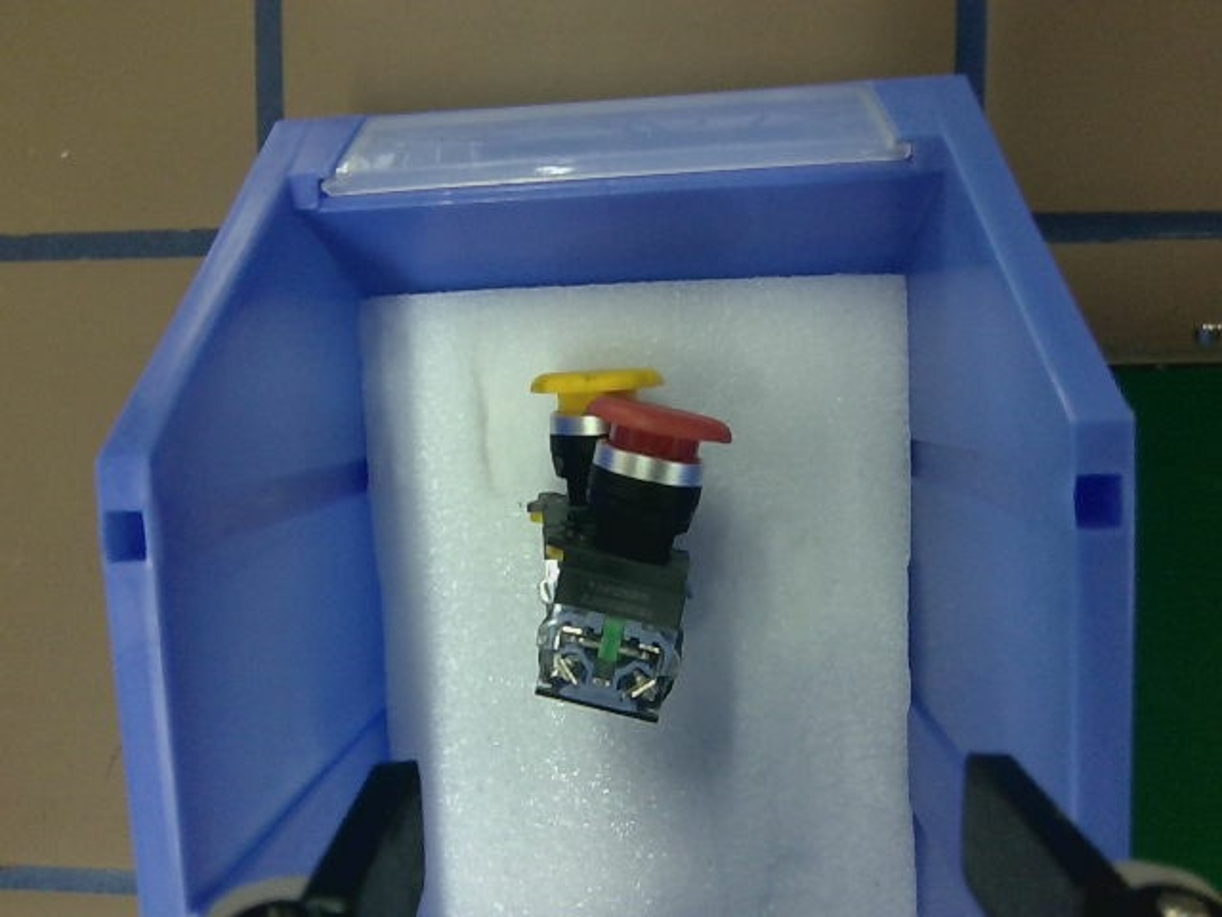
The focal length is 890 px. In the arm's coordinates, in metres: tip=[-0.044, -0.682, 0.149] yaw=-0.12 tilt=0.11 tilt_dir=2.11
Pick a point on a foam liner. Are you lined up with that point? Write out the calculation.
Foam liner: pixel (760, 801)
Where the gripper would land: (684, 679)
Gap right in the image ≈ 0.024 m
Gap up in the image ≈ -0.055 m
Image right, in the arm's axes = (cos(yaw), sin(yaw)) = (cos(-0.12), sin(-0.12)) = (0.993, -0.120)
Image up, in the arm's axes = (-sin(yaw), cos(yaw)) = (0.120, 0.993)
Move = gap right × image right + gap up × image up = 0.024 × (0.993, -0.120) + (-0.055) × (0.120, 0.993) = (0.017, -0.057) m
Target = tip + move = (-0.044, -0.682) + (0.017, -0.057) = (-0.027, -0.739) m
Length of the move = √(0.017² + (-0.057)²) = 0.059 m
Lined up (within 0.02 m)? 0.059 ≥ 0.02, so no
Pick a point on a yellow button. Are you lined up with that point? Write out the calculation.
Yellow button: pixel (575, 390)
Where the gripper would land: (684, 679)
Gap right in the image ≈ -0.028 m
Gap up in the image ≈ 0.075 m
Image right, in the arm's axes = (cos(yaw), sin(yaw)) = (cos(-0.12), sin(-0.12)) = (0.993, -0.120)
Image up, in the arm's axes = (-sin(yaw), cos(yaw)) = (0.120, 0.993)
Move = gap right × image right + gap up × image up = -0.028 × (0.993, -0.120) + 0.075 × (0.120, 0.993) = (-0.019, 0.078) m
Target = tip + move = (-0.044, -0.682) + (-0.019, 0.078) = (-0.063, -0.604) m
Length of the move = √((-0.019)² + 0.078²) = 0.080 m
Lined up (within 0.02 m)? 0.080 ≥ 0.02, so no
